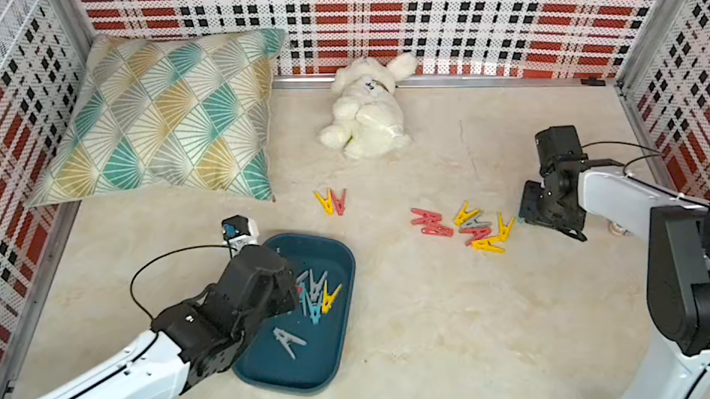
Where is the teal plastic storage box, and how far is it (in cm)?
(307, 352), 86.1 cm
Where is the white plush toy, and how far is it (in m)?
(367, 122), 1.046 m
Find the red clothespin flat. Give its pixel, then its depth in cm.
(431, 221), 100.5 cm
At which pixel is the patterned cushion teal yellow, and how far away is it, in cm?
(177, 111), 95.8 cm
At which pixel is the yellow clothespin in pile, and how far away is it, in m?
(481, 243), 0.971 m
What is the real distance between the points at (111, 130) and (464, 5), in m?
0.734
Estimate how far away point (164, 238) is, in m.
0.995
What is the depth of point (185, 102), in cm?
97.2
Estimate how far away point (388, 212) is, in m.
1.015
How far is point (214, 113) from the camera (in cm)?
96.7
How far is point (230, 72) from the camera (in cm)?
104.6
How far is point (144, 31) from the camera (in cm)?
119.3
